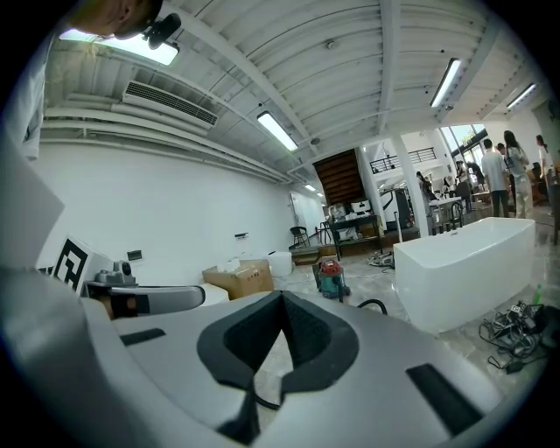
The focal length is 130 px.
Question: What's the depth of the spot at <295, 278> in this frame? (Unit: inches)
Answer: 96.6 in.

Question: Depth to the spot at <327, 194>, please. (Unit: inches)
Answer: 190.8 in.

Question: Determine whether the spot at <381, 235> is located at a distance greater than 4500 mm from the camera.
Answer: No.

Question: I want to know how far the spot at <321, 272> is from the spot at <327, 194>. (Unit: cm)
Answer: 393.1 cm.

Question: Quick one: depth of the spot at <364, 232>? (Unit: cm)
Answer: 296.5 cm.

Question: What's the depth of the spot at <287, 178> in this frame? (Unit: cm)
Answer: 408.5 cm.

